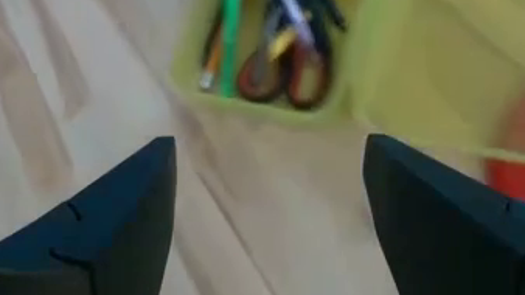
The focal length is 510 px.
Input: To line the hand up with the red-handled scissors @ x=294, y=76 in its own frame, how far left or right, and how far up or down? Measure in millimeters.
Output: 35 mm right; 80 mm down.
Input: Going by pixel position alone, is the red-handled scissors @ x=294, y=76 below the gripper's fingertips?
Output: No.
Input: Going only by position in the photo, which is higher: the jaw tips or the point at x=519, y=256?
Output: The jaw tips.
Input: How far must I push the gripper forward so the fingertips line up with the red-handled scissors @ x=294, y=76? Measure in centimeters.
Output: About 27.3 cm.
